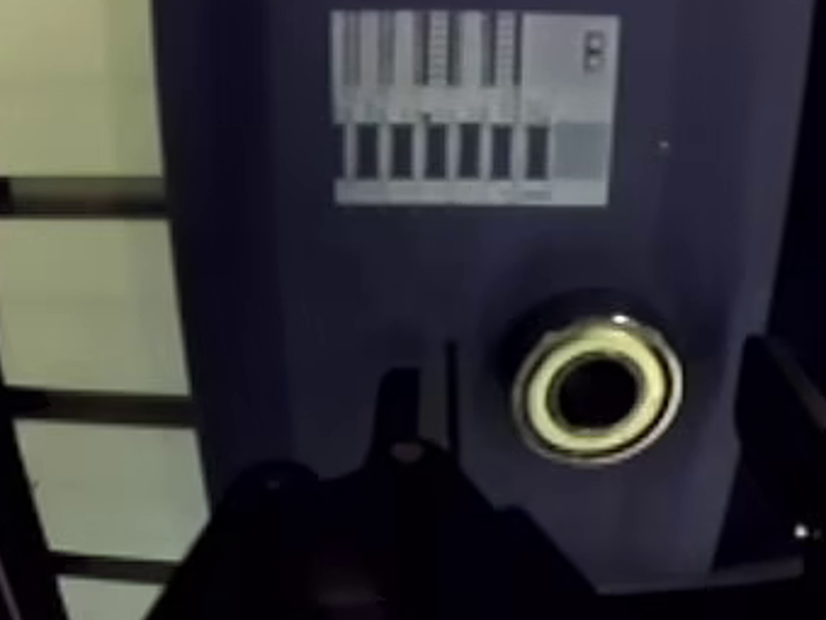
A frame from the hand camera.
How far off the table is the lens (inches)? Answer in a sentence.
The camera is at 6.3 in.
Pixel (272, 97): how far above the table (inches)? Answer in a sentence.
It's 0.0 in up.
